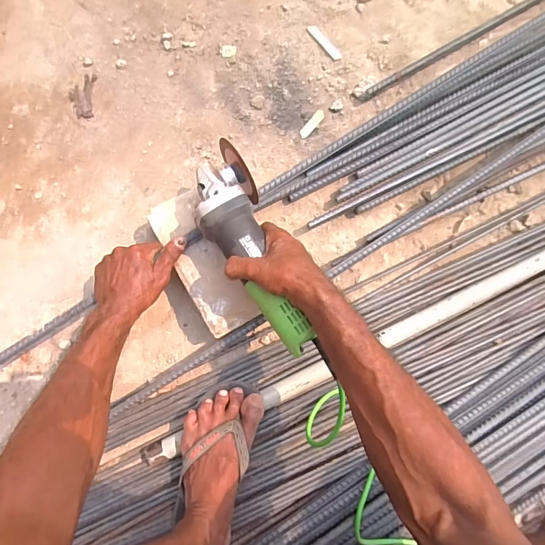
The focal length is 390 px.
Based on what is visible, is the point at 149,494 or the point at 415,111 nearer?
the point at 149,494

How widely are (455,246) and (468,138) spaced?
7.16 inches

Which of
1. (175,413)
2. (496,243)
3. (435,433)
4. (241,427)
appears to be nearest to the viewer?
(435,433)

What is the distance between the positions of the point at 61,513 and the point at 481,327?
0.62 meters

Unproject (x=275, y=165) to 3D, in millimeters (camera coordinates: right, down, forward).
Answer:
(5, -184, 665)

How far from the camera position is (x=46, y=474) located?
0.30 metres

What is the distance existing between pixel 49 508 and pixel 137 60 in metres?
0.65

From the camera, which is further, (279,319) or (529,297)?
(529,297)

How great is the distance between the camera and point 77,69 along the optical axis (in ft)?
2.15

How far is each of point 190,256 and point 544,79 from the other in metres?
0.67

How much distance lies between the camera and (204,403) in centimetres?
57.0

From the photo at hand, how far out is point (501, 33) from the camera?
0.66 metres

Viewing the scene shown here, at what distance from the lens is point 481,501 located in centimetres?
29.0

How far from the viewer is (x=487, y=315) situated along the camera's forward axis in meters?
0.64

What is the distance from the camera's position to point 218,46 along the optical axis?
656 millimetres

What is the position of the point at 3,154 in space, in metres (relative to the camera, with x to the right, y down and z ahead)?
(-0.447, -0.196, 0.644)

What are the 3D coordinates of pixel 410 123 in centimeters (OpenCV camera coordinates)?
(23.6, -25.4, 66.0)

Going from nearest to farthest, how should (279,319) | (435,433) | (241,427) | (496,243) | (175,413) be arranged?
(435,433)
(279,319)
(241,427)
(175,413)
(496,243)

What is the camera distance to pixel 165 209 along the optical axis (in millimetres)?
565

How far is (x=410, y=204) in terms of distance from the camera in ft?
2.23

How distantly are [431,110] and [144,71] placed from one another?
0.49m

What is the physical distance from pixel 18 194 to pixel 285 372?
1.716 feet
